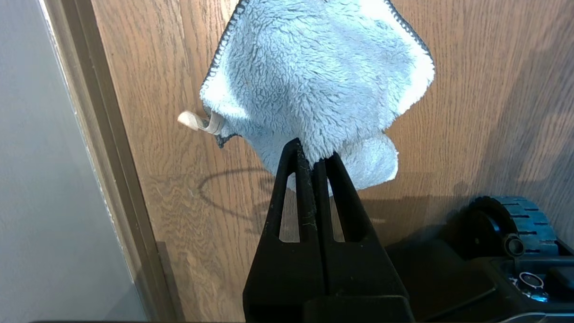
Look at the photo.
what is distance between the surface at (144, 187) and the surface at (163, 189)
Give it in millimetres. 32mm
what is distance between the surface at (171, 65) and the surface at (326, 120)
Give it in millimetres. 375mm
what is distance between the surface at (178, 144) and the surface at (109, 7)
Give it in millimetres. 207mm
Work out how far the surface at (163, 189) is from the camera's viewpoint. Give it in millimetres. 529mm
Who's farther from the camera here, the surface at (109, 7) or the surface at (326, 120)? The surface at (109, 7)
Pick the farther one: the surface at (144, 187) or the surface at (171, 65). The surface at (144, 187)
In this picture, how far from the camera is the surface at (482, 262), in millimetres? 369mm
